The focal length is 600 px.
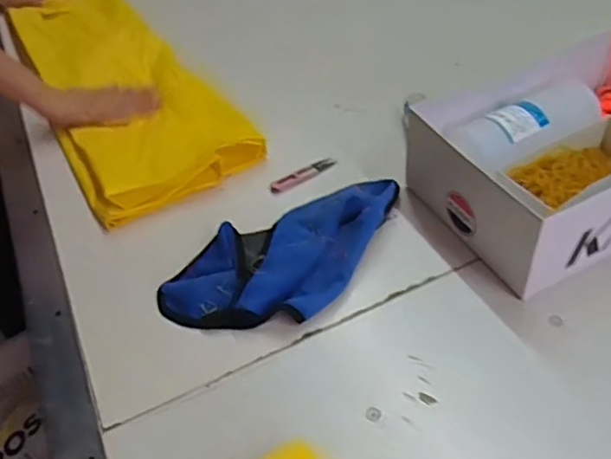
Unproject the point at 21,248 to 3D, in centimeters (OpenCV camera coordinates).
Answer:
(-37.8, 2.6, 80.5)

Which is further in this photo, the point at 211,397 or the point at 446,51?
the point at 446,51

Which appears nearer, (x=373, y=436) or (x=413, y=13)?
(x=373, y=436)

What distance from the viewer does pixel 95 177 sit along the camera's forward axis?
2.812ft

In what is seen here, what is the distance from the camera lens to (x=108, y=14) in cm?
121.9

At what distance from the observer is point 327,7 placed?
4.558 feet

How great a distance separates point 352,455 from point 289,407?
7.6 cm

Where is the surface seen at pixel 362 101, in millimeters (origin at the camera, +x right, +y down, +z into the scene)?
(138, -311, 1475)

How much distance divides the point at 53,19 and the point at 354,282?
3.292ft

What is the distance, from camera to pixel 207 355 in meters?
0.641

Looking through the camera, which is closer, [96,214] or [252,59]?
[96,214]

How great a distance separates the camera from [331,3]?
4.549 feet

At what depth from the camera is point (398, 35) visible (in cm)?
143.5

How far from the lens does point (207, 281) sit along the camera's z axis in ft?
2.306

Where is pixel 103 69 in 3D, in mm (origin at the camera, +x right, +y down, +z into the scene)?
(-363, -287, 1086)

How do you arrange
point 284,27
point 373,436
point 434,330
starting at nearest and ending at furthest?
point 373,436
point 434,330
point 284,27

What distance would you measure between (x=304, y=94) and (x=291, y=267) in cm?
84.1

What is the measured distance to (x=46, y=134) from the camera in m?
0.999

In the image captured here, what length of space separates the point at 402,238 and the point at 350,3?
2.765ft

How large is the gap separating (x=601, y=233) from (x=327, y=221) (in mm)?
299

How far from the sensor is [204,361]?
636 mm

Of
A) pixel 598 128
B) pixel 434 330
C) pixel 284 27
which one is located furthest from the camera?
pixel 284 27

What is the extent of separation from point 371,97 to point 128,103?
2.153 ft
